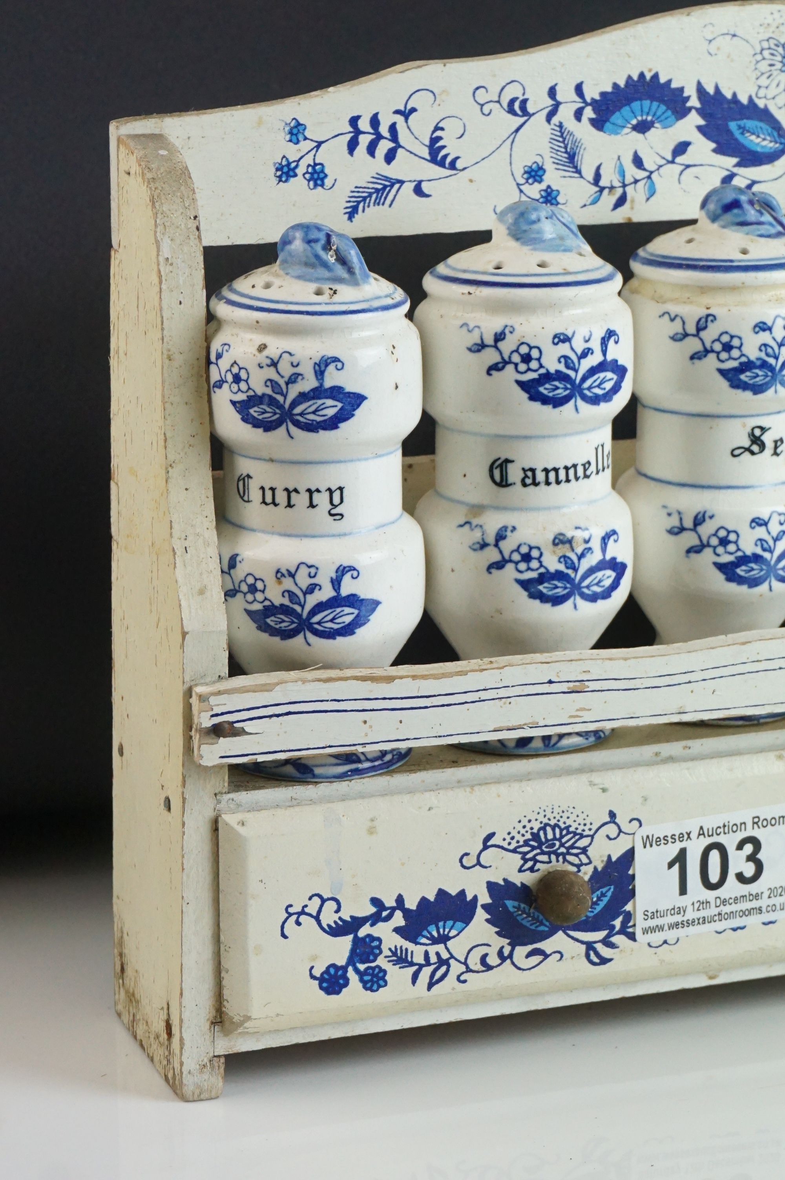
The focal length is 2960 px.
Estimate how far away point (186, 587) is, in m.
0.599
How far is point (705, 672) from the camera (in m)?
0.625
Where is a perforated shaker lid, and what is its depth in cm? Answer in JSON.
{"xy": [309, 281], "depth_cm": 60.6}
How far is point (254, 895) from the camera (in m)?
0.608
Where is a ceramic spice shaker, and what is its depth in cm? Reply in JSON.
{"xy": [523, 441], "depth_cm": 62.5}
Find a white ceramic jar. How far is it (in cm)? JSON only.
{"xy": [314, 463], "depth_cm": 60.7}
